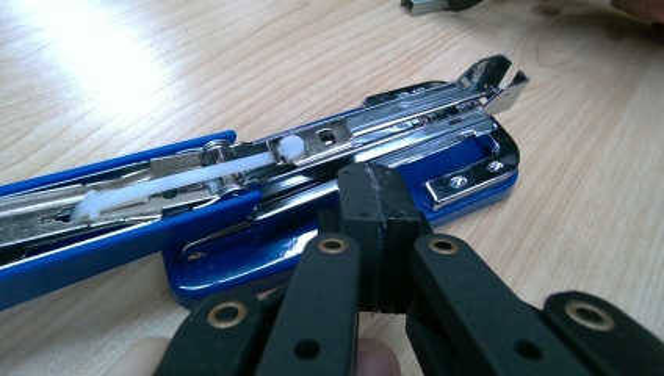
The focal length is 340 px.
The image puts the spot at column 439, row 317 at a depth of 6 cm.
The image puts the spot at column 97, row 168 at a depth of 9 cm.
The image puts the spot at column 356, row 162 at a depth of 11 cm.
The image puts the spot at column 74, row 218 at a depth of 8 cm.
The image puts the spot at column 547, row 190 at a depth of 14 cm.
The image puts the spot at column 30, row 63 at a depth of 15 cm.
The spot at column 209, row 163 lies at roughly 9 cm from the camera.
As the crow flies, the spot at column 439, row 317 to the spot at column 547, row 190 is 11 cm.
